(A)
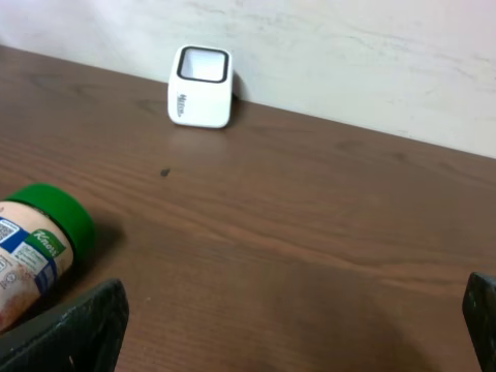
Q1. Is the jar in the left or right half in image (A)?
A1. left

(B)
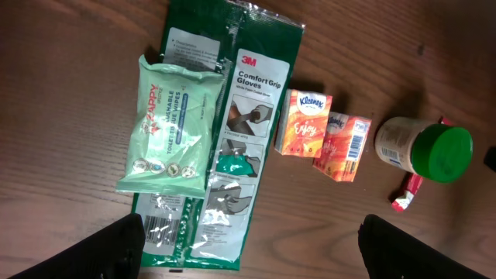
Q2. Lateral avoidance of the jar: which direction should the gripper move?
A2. left

